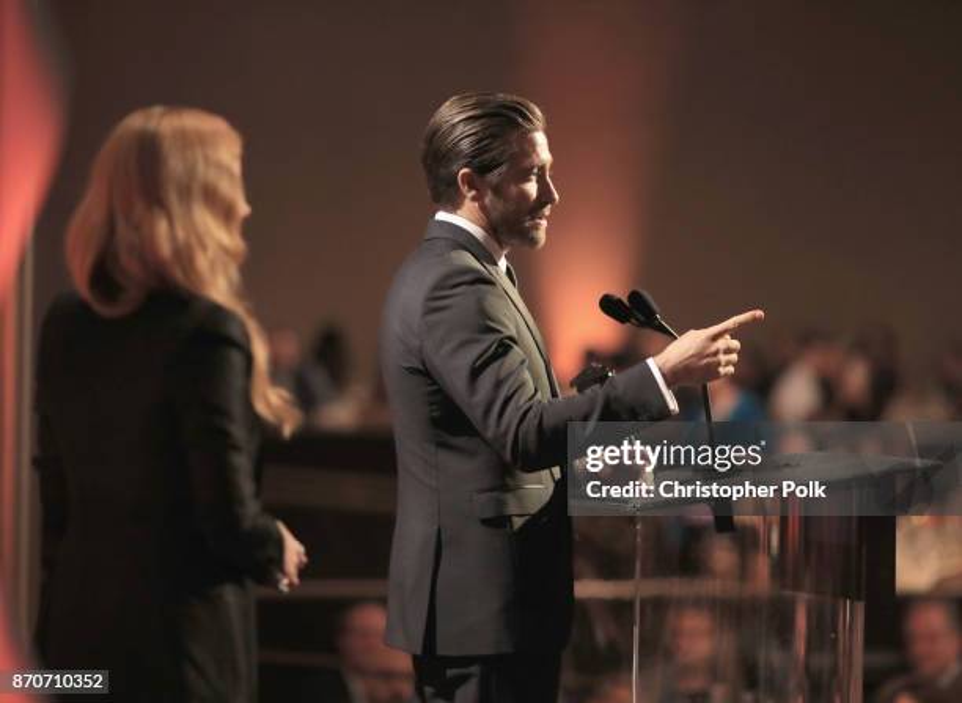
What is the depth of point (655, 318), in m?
5.148
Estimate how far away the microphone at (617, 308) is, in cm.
521.1
